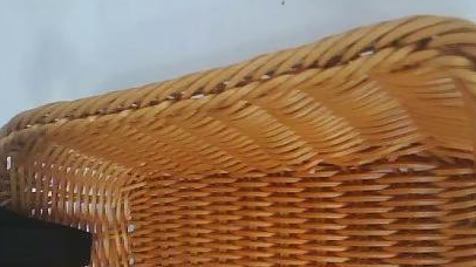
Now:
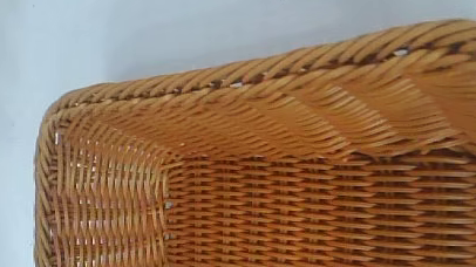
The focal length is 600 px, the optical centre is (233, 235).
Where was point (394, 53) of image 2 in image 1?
[359, 54]
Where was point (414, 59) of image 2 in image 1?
[380, 58]
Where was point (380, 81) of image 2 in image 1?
[345, 84]
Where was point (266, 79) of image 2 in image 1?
[228, 88]
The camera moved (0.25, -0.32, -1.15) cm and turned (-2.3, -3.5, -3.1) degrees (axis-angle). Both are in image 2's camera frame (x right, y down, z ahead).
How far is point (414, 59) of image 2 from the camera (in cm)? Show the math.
Same point in image 1: (380, 58)
Lens distortion: small
Corrected for the turn = (380, 58) rotated by (2.3, 3.5, 3.1) degrees = (432, 38)
Parallax in y = 38 - 59 = -21 px
Pixels from centre = 38 - 235 = -197 px
Depth = (focal length * move down - pixels from centre * move ahead) / parallax = (600 * (-0.32) - (-197) * (-1.15)) / (-21) = (-192 - 226.55) / (-21) = -418.55 / (-21) = 19.9 cm
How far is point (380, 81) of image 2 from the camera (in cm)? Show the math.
Same point in image 1: (345, 84)
Lens distortion: small
Corrected for the turn = (345, 84) rotated by (2.3, 3.5, 3.1) degrees = (394, 63)
Parallax in y = 63 - 81 = -18 px
Pixels from centre = 63 - 235 = -172 px
Depth = (focal length * move down - pixels from centre * move ahead) / parallax = (600 * (-0.32) - (-172) * (-1.15)) / (-18) = (-192 - 197.8) / (-18) = -389.8 / (-18) = 21.7 cm
